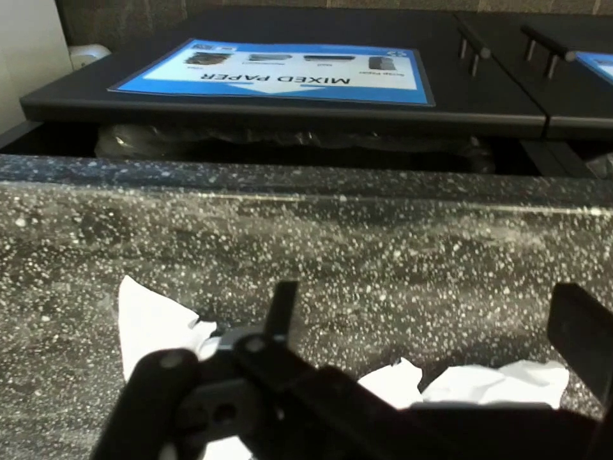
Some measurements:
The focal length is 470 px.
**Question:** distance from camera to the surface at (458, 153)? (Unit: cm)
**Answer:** roughly 40.9 cm

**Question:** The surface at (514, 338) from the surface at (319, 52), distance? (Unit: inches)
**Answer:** roughly 16.4 in

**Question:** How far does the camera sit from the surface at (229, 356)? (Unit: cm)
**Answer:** roughly 11.2 cm

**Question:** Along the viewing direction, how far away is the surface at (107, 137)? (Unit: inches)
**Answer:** roughly 17.7 in

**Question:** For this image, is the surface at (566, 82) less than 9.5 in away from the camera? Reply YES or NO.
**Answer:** NO

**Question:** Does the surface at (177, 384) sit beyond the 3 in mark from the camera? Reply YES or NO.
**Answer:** YES

